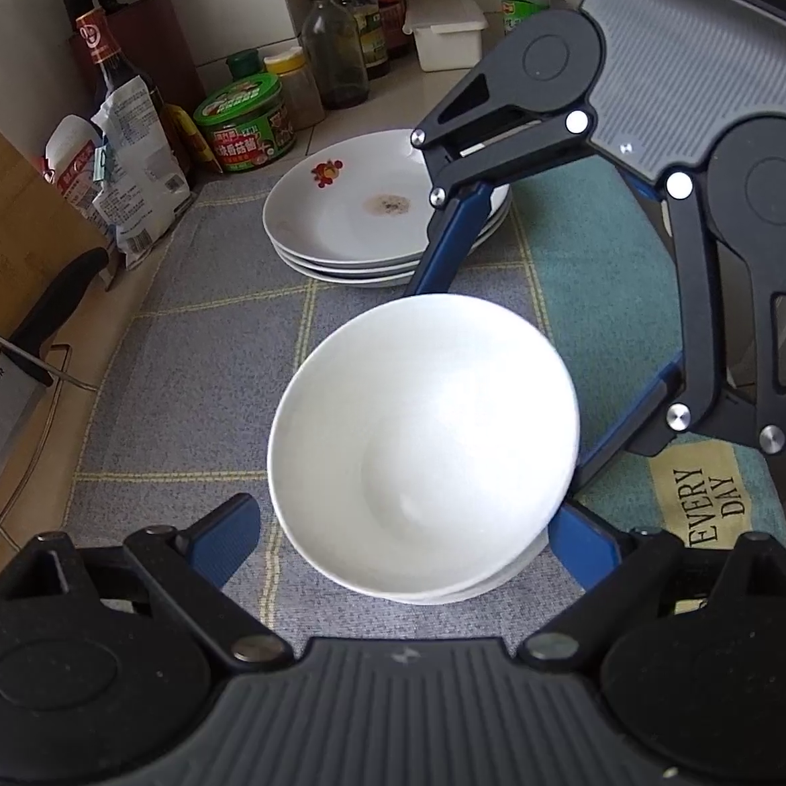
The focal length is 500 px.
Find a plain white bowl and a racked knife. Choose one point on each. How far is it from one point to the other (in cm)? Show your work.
Plain white bowl: at (423, 439), depth ≈ 18.9 cm
Racked knife: at (17, 387), depth ≈ 25.7 cm
Gap in the image plane ≈ 26.4 cm
Depth gap = 25.7 − 18.9 = 6.8 cm
Distance = √(gap in the image plane² + depth gap²) = √(26.4² + 6.8²) = 27.3 cm
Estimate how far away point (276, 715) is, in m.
0.044
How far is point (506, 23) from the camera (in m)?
0.592
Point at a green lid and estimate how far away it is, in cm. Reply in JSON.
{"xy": [248, 93], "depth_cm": 45.1}
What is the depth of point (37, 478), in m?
0.291
